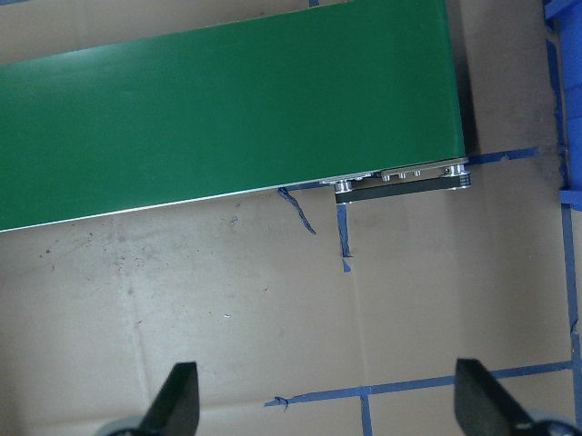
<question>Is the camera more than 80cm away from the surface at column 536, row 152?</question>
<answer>no</answer>
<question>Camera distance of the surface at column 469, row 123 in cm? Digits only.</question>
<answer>44.7</answer>
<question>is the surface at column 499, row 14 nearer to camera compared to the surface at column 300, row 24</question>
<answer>no</answer>
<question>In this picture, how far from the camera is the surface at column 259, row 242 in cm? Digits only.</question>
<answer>46.6</answer>
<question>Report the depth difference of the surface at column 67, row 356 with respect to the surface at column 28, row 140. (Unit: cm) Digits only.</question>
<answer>9.2</answer>
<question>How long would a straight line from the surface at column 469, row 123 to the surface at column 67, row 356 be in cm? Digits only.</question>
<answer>51.6</answer>
